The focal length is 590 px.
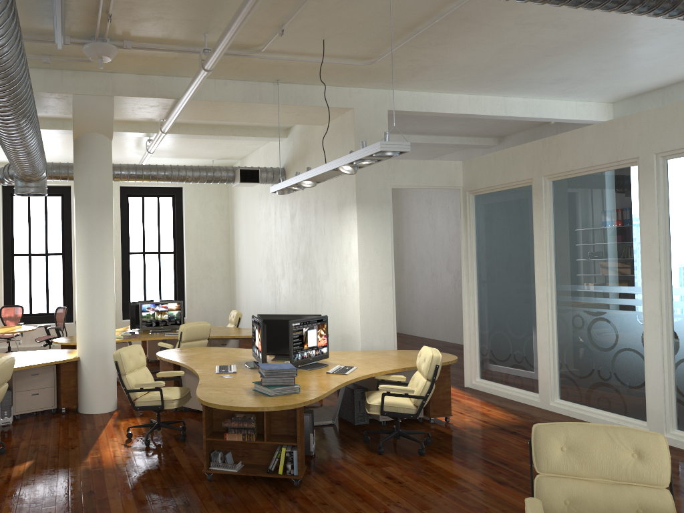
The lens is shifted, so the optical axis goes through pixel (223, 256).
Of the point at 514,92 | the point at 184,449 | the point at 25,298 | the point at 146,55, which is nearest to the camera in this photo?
the point at 184,449

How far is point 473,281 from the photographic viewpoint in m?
8.83

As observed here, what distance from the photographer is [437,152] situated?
45.0 ft

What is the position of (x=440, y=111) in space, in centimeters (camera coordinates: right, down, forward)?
(326, -217, 890)

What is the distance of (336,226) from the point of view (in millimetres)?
9128

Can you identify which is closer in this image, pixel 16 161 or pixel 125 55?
pixel 125 55

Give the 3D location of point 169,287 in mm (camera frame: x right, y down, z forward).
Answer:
(-2111, 1207, 23013)

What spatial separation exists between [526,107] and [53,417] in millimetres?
8399

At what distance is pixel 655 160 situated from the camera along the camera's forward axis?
6.05 m

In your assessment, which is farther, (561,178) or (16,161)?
(16,161)

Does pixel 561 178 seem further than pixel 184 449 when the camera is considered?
Yes

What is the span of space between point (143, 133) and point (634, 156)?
7.26 metres

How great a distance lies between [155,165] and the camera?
34.9 ft

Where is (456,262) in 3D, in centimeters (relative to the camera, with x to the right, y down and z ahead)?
(539, 13, 1371)

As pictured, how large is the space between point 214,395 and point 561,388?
15.5 ft

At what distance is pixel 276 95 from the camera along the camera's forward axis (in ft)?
27.0

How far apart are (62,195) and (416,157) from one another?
8.63 metres

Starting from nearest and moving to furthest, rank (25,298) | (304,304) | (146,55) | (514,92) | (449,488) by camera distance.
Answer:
(449,488), (146,55), (514,92), (304,304), (25,298)

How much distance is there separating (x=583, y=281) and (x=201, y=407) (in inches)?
191

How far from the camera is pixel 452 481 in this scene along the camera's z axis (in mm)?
5101

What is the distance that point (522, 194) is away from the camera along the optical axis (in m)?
7.90

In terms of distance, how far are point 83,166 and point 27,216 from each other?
13.4 m

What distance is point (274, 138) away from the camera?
439 inches
